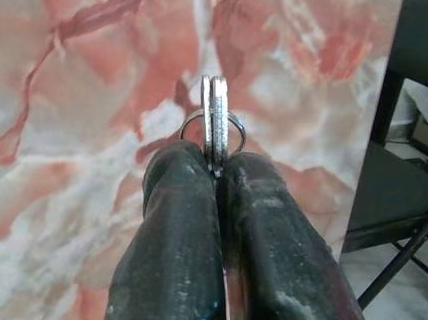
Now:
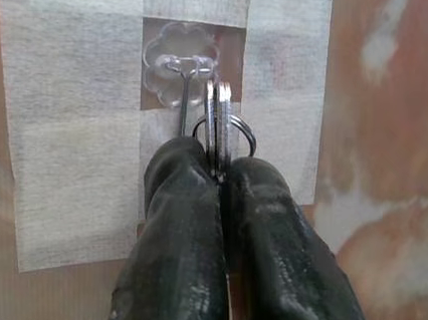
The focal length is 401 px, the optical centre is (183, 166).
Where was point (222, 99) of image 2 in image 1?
moved
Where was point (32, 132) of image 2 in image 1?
out of view
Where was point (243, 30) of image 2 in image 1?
out of view
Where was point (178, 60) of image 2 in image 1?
out of view
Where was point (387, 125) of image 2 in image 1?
out of view
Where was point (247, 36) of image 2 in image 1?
out of view
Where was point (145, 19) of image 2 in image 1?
out of view
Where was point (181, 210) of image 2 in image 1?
on the gripper
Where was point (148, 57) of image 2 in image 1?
out of view
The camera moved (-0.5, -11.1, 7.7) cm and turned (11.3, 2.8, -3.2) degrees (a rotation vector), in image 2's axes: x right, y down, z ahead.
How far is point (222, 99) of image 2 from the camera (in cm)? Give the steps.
Same point in image 1: it moved, so can't triangulate
Depth by eye ≈ 11.8 cm
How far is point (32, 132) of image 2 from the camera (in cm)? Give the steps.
Same point in image 1: out of view, so can't triangulate
Depth by eye ≈ 10.1 cm
